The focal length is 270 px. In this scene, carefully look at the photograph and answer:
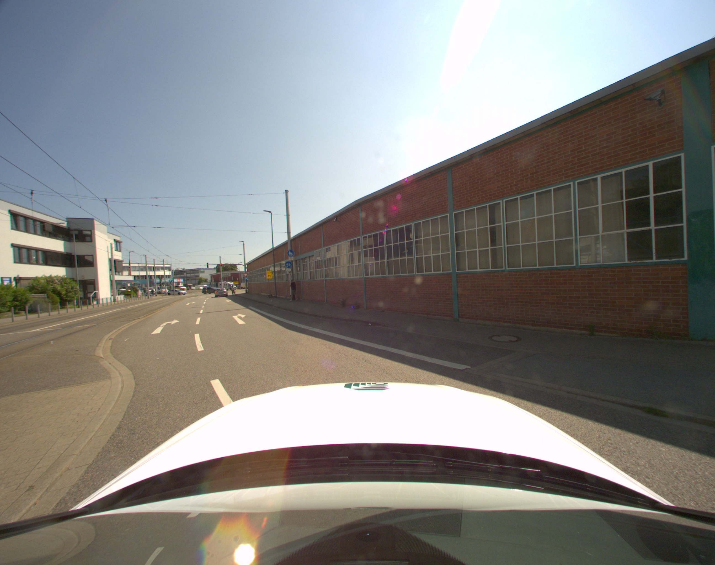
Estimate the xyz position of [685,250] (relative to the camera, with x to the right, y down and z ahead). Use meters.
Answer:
(6.04, -0.56, 5.00)

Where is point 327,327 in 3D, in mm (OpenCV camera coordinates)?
(-1266, 1629, 9577)

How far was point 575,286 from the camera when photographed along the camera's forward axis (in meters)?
6.40

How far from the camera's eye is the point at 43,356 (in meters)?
6.88

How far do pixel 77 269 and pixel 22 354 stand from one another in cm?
4302

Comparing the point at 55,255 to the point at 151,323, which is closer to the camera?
the point at 151,323

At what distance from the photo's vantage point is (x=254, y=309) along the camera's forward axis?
61.0 ft

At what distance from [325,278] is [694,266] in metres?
15.0

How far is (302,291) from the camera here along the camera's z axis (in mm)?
21643

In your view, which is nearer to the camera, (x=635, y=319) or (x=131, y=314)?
(x=635, y=319)

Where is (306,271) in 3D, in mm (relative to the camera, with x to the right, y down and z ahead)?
(-4464, -754, 21114)

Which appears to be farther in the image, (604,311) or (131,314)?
(131,314)

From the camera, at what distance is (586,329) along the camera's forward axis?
6.25 meters

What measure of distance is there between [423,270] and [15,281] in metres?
42.2

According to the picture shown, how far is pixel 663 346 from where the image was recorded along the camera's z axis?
15.7 ft

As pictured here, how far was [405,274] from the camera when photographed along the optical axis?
35.4 ft

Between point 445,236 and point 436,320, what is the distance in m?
2.96

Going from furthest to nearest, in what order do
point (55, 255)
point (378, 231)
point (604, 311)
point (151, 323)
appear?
point (55, 255) → point (151, 323) → point (378, 231) → point (604, 311)

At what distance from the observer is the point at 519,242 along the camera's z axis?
23.9ft

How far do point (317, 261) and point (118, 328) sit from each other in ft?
35.2

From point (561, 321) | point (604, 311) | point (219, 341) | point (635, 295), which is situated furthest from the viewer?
point (219, 341)

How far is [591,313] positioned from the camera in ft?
20.3

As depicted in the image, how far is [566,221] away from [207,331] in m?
11.8
